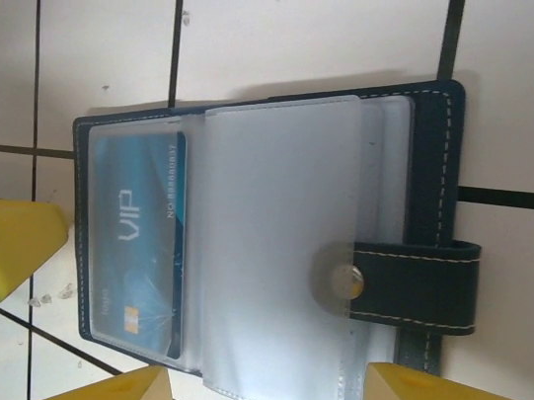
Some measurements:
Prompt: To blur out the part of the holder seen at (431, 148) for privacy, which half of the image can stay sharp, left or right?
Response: left

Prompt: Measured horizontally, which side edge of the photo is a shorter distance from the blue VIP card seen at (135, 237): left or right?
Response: left

